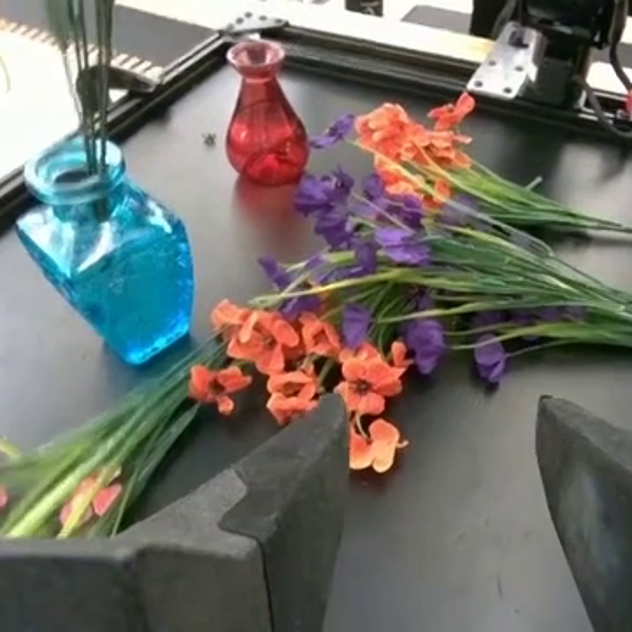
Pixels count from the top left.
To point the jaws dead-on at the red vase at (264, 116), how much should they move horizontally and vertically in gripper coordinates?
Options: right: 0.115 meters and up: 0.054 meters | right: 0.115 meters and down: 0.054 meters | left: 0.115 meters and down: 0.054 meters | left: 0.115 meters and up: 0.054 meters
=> left: 0.115 meters and up: 0.054 meters
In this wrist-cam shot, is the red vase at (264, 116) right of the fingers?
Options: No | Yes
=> No
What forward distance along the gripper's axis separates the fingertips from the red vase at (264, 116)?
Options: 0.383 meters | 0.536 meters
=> 0.383 meters
